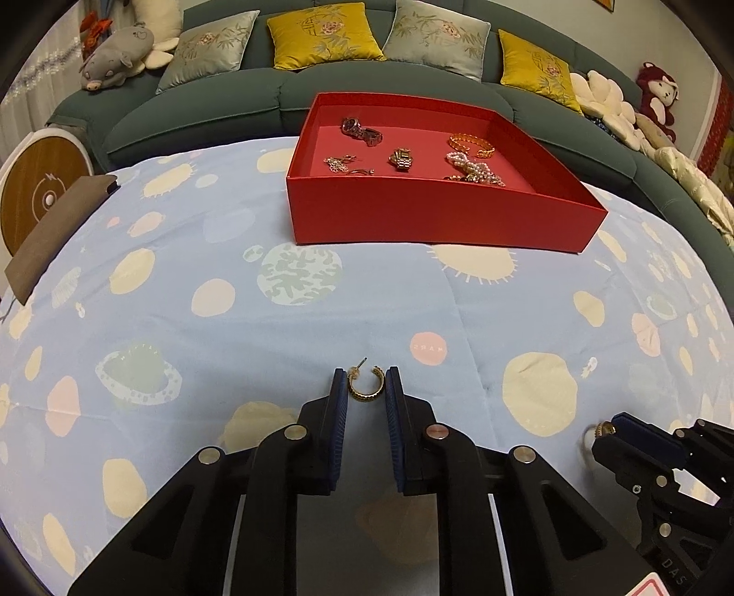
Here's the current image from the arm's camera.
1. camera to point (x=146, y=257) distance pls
The camera sees point (x=146, y=257) at a depth of 165mm.
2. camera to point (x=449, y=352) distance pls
The camera sees point (x=449, y=352) at a depth of 140mm.
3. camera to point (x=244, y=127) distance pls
The camera sees point (x=244, y=127) at a depth of 643mm.
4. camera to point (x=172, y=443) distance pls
The camera sees point (x=172, y=443) at a depth of 100mm.
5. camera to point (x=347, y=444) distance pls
The camera sees point (x=347, y=444) at a depth of 111mm.
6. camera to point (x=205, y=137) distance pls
The camera sees point (x=205, y=137) at a depth of 639mm.
